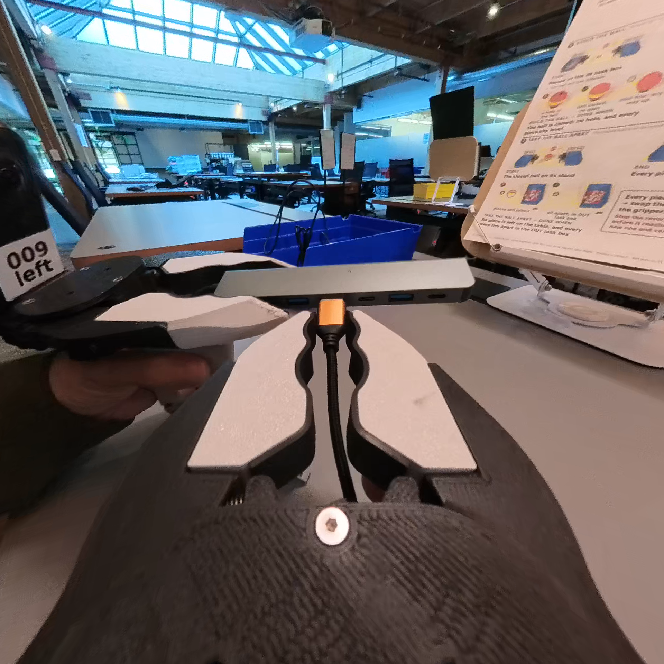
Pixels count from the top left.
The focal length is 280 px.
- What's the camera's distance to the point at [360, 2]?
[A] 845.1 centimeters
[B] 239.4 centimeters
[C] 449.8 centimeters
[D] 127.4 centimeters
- C
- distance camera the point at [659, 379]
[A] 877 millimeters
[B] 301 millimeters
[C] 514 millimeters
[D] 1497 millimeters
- B
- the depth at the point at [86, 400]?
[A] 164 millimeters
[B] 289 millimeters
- A
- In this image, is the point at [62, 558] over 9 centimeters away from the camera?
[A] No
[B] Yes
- B
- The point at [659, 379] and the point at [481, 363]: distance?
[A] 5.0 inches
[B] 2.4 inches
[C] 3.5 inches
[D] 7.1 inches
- D
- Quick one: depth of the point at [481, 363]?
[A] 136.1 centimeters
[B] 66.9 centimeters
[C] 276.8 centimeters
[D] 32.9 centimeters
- D
